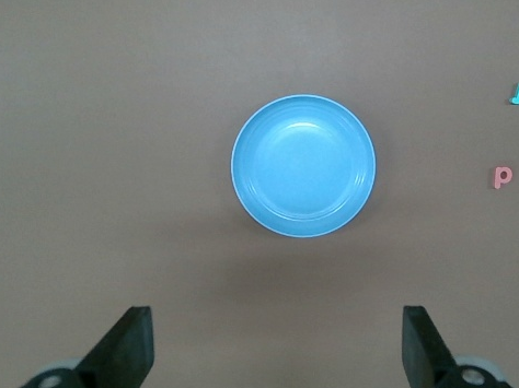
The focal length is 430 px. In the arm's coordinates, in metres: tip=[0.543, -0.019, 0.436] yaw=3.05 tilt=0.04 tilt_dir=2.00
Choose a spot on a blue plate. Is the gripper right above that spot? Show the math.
Blue plate: at (303, 155)
Going straight down, the gripper lands at: (291, 160)
Error right in the picture ≈ 0.017 m
Error up in the picture ≈ 0.007 m
Picture right, in the arm's axes = (cos(yaw), sin(yaw)) = (cos(3.05), sin(3.05)) = (-0.996, 0.091)
Picture up, in the arm's axes = (-sin(yaw), cos(yaw)) = (-0.091, -0.996)
Move = error right × picture right + error up × picture up = 0.017 × (-0.996, 0.091) + 0.007 × (-0.091, -0.996) = (-0.018, -0.005) m
Goal = tip + move = (0.543, -0.019) + (-0.018, -0.005) = (0.525, -0.024) m
Length of the move = √((-0.018)² + (-0.005)²) = 0.019 m
Lined up (within 0.02 m)? 0.019 < 0.02, so yes
